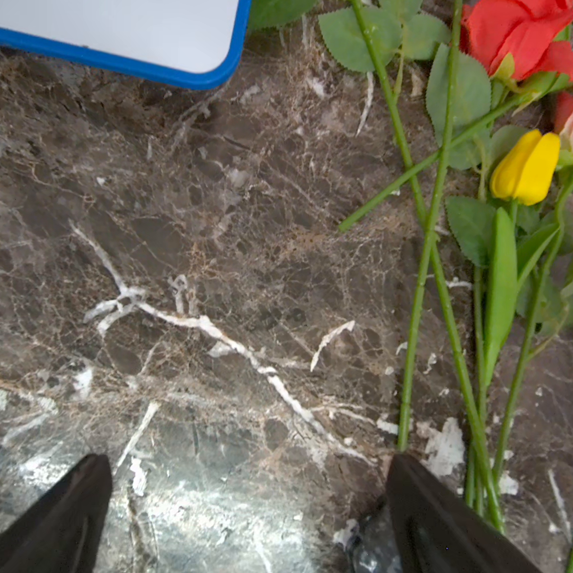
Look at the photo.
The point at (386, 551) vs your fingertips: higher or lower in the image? lower
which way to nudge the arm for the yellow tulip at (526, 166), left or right right
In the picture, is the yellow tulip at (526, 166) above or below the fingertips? above
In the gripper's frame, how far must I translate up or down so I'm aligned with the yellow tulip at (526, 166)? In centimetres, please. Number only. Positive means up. 5
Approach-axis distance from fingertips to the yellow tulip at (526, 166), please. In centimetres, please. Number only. 17
